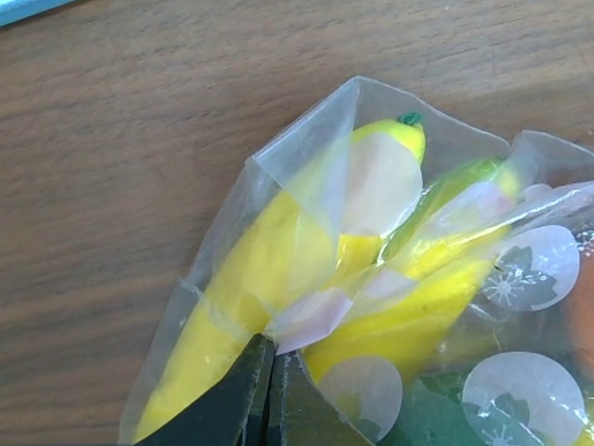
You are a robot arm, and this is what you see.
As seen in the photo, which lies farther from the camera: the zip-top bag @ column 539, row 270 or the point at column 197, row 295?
the point at column 197, row 295
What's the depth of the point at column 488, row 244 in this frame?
about 148 millimetres
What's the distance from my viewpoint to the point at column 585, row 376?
about 137 millimetres
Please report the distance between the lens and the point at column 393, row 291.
about 143 millimetres
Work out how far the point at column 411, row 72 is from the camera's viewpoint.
about 167 millimetres
